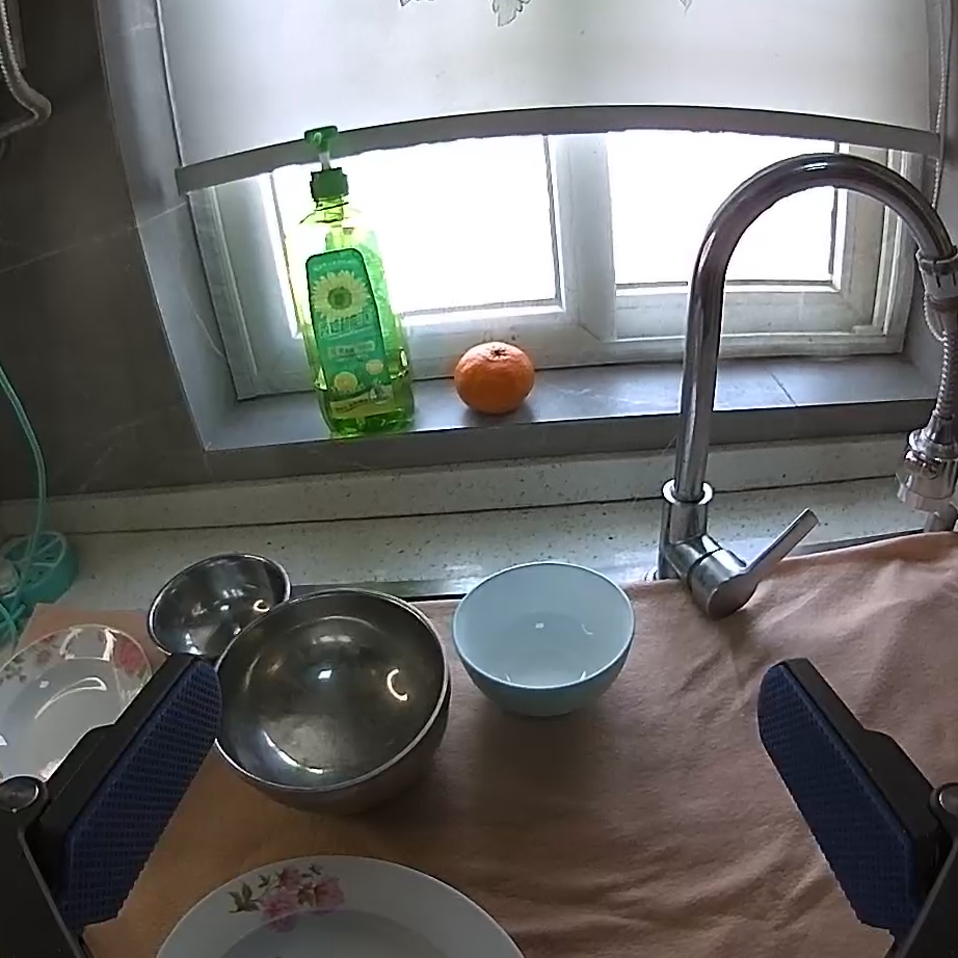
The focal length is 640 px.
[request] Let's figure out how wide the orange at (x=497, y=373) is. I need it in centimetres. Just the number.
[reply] 7.3
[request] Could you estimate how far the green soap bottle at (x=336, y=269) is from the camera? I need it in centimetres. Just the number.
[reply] 50.6
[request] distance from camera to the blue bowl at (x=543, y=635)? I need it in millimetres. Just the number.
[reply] 409
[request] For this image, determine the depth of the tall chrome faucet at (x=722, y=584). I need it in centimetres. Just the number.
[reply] 41.7
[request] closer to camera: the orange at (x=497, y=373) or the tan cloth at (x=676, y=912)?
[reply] tan cloth
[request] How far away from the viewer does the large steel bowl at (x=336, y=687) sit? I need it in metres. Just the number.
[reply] 0.378
